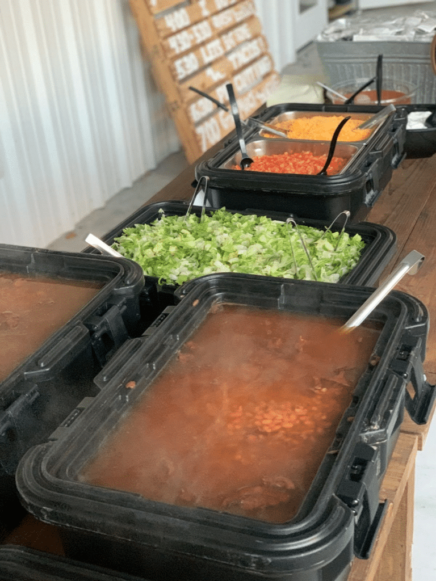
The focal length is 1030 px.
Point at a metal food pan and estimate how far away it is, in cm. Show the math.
Pixel: (295, 148)
Opposite edges: (219, 167), (363, 148)
Size in the image = √((363 − 219)² + (167 − 148)²) = 145 px
Actual size ≈ 33.9 cm
Distance from the camera = focal length × actual size / size in the image = 1030 × 33.9 / 145 = 240.8 cm
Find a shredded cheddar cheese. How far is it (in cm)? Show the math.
Pixel: (323, 129)
Opposite edges: (274, 125), (372, 130)
Size in the image = √((372 − 274)² + (130 − 125)²) = 98 px
Actual size ≈ 23.7 cm
Distance from the camera = focal length × actual size / size in the image = 1030 × 23.7 / 98 = 249.1 cm
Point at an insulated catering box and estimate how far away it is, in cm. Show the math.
Pixel: (356, 276)
Opposite edges: (89, 248), (393, 248)
Size in the image = 393 − 89 = 304 px
Actual size ≈ 57.3 cm
Distance from the camera = focal length × actual size / size in the image = 1030 × 57.3 / 304 = 194.1 cm
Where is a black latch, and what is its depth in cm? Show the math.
Pixel: (363, 497)
Opposite edges: (361, 442), (364, 558)
Size in the image = √((364 − 361)² + (558 − 442)²) = 116 px
Actual size ≈ 15.6 cm
Distance from the camera = focal length × actual size / size in the image = 1030 × 15.6 / 116 = 138.5 cm
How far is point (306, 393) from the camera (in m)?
1.506
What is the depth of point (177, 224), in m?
2.109
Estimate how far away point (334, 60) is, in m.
3.255
